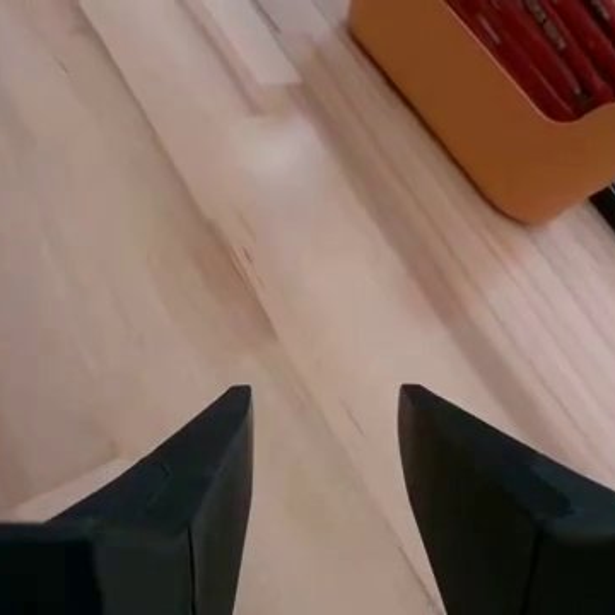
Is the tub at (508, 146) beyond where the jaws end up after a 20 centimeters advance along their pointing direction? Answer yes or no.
Yes
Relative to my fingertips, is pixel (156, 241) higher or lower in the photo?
Pixel (156, 241) is higher in the photo.
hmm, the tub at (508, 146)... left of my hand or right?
Right, that's it.
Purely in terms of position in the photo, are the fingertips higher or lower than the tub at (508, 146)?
In the photo, the fingertips appear lower than the tub at (508, 146).
